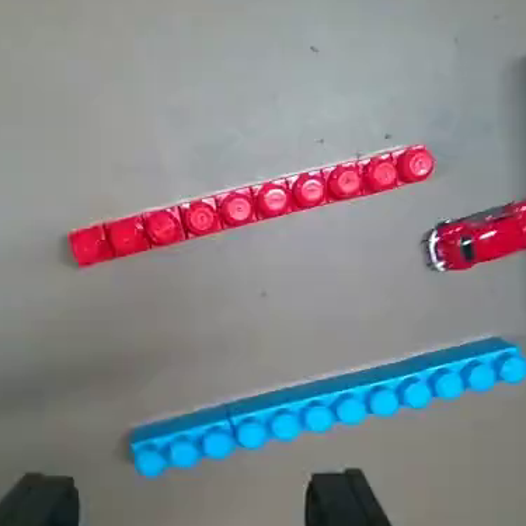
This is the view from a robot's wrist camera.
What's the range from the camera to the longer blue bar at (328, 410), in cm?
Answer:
50.1
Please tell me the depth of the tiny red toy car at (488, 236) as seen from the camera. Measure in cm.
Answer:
49.2
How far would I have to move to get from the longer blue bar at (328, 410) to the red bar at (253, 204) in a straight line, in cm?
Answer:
20.0
